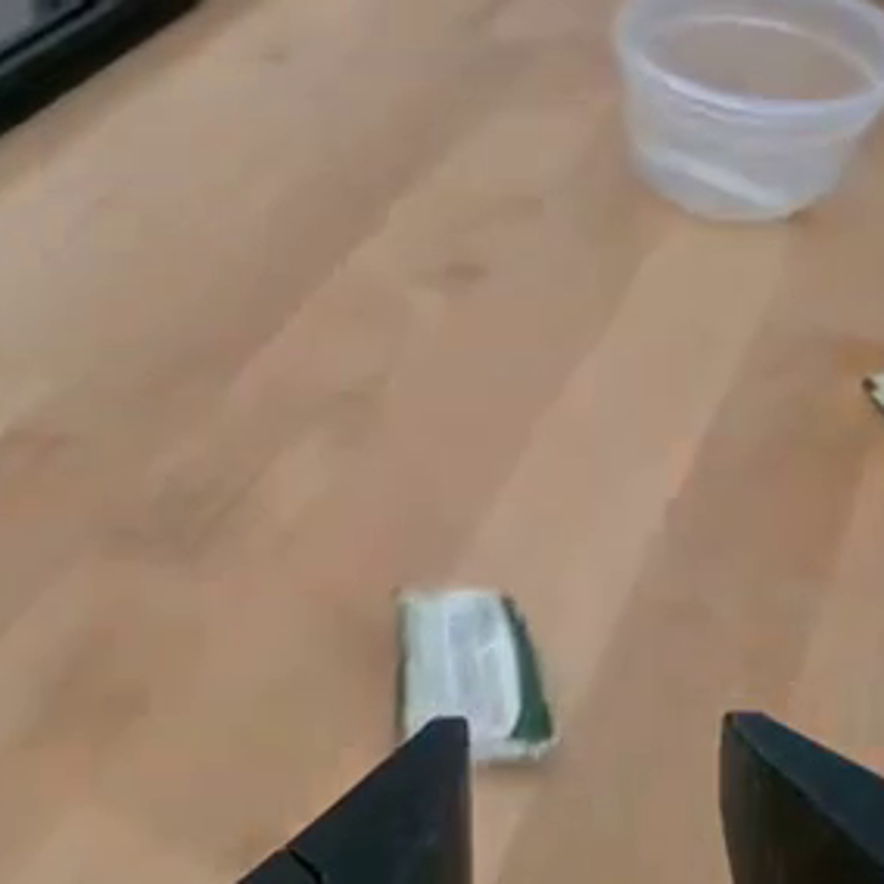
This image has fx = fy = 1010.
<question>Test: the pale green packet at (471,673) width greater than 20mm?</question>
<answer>Yep.</answer>
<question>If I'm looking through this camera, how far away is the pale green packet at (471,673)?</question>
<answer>25.4cm.</answer>
